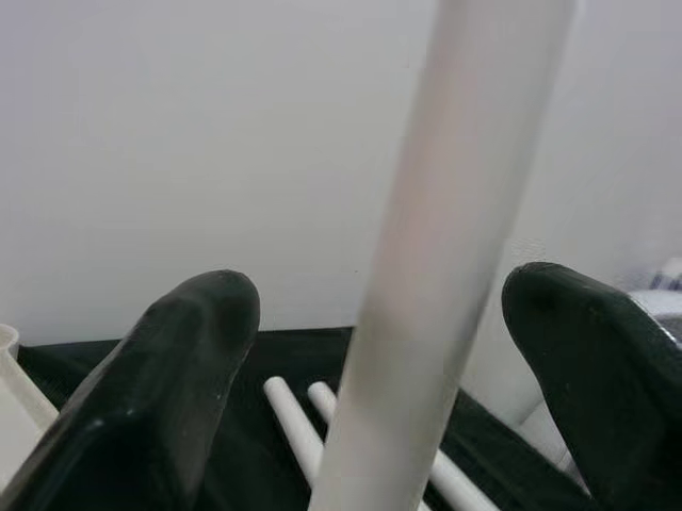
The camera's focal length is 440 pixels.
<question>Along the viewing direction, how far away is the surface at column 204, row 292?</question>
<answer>About 3.2 inches.</answer>
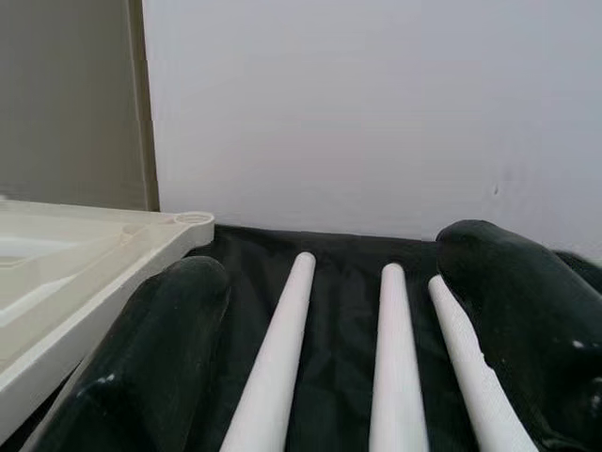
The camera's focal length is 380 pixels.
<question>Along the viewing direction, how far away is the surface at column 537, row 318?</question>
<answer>About 2.5 inches.</answer>
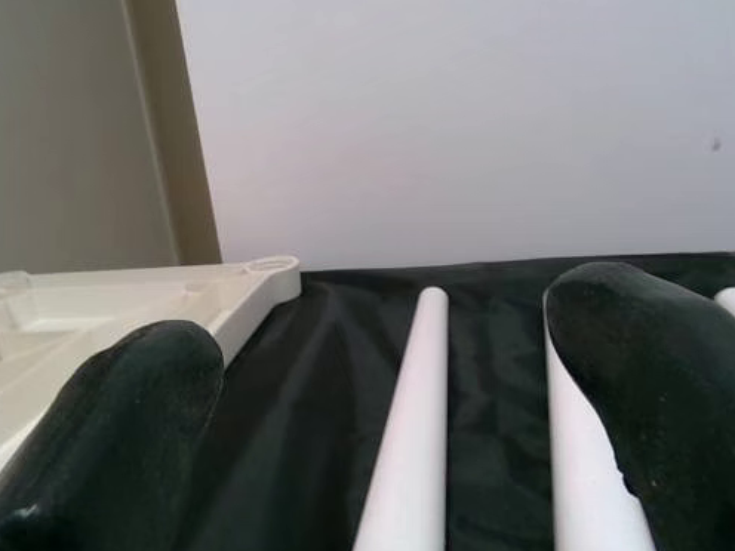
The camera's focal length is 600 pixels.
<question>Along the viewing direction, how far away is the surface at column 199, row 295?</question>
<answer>About 22.9 inches.</answer>
